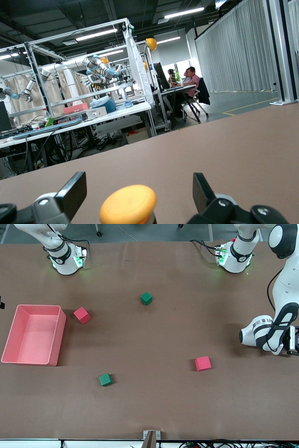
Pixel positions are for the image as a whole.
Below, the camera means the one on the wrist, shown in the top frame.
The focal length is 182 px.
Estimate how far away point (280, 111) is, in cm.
45.7
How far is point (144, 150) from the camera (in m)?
0.43
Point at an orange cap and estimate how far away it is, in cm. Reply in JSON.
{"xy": [128, 203], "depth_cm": 11.4}
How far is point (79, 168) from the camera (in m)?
0.42
